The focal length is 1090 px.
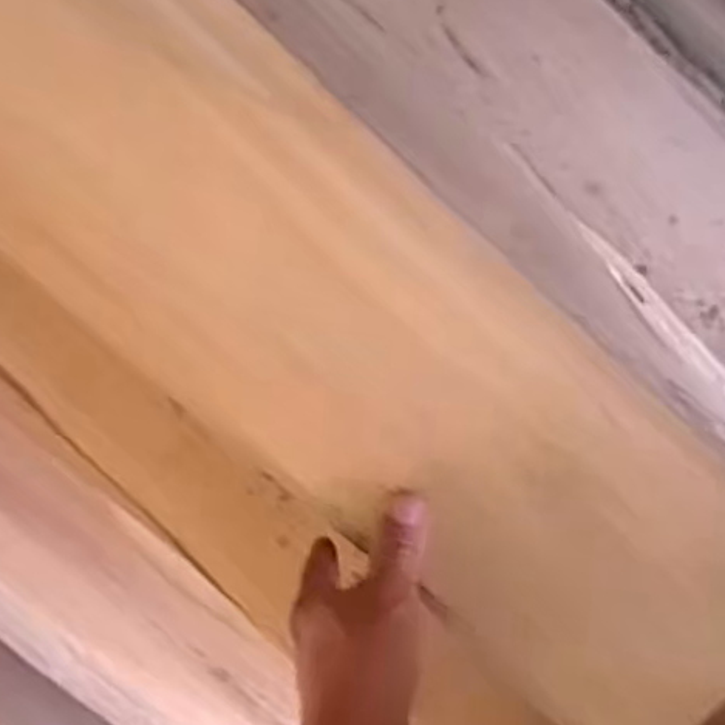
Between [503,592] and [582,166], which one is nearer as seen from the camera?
[503,592]

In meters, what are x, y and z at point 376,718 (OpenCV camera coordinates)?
(0.006, 0.155, 0.463)

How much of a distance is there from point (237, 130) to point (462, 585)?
0.260 m

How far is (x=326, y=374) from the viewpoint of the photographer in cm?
57.1

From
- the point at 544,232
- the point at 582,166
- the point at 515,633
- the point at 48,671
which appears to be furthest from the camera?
the point at 48,671

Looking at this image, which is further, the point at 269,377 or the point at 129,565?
the point at 129,565

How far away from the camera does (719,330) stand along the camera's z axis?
0.799 m

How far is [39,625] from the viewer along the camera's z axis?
1.038 m

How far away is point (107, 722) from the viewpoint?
40.41 inches

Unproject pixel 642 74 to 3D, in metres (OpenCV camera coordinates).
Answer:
(0.201, -0.205, 0.785)

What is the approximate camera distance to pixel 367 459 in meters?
0.569

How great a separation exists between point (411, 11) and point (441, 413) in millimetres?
381

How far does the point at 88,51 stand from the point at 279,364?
183mm

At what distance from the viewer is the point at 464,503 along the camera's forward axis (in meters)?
0.561

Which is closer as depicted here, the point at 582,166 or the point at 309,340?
the point at 309,340

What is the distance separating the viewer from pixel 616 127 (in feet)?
2.609

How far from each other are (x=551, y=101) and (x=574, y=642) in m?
0.425

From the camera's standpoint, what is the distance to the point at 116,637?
1039 millimetres

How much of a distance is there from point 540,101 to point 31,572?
63.8 cm

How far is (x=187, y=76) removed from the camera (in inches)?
22.40

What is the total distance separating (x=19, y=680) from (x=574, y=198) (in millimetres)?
675

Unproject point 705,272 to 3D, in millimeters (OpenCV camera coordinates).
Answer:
(254, -66, 793)

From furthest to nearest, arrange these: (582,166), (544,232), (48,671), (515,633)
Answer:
1. (48,671)
2. (582,166)
3. (544,232)
4. (515,633)
